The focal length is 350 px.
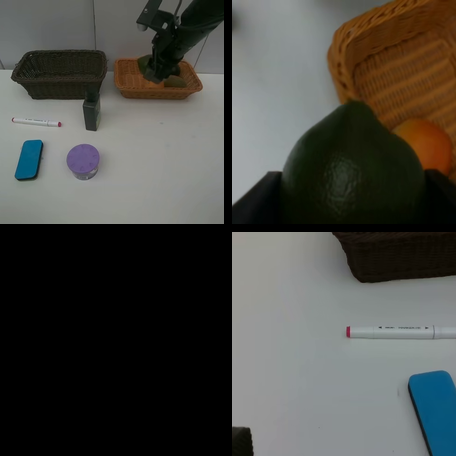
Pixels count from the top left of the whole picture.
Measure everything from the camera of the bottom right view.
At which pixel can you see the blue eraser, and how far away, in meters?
(440, 418), 0.366 meters

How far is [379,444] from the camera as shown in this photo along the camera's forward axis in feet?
1.194

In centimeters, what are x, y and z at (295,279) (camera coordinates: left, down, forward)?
(7.5, -10.0, 54.2)

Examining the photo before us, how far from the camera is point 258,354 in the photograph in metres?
0.451

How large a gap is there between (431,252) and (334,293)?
0.148 metres

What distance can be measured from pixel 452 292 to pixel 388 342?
136mm

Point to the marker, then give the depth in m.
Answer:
[403, 331], 0.447 m

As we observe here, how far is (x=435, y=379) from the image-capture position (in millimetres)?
396

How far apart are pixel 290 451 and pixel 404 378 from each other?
155 mm

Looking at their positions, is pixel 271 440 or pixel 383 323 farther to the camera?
pixel 383 323

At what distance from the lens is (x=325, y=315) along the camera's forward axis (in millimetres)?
490

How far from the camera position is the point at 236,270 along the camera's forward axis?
1.843 feet

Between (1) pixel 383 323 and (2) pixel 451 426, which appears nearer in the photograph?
(2) pixel 451 426

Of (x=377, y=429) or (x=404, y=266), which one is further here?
(x=404, y=266)

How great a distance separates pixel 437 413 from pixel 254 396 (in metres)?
0.209

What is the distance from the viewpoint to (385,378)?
416 mm

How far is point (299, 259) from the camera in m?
0.573

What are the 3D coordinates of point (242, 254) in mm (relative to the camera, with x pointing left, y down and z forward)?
(168, -148, 588)

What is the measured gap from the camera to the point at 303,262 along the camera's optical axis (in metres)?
0.568
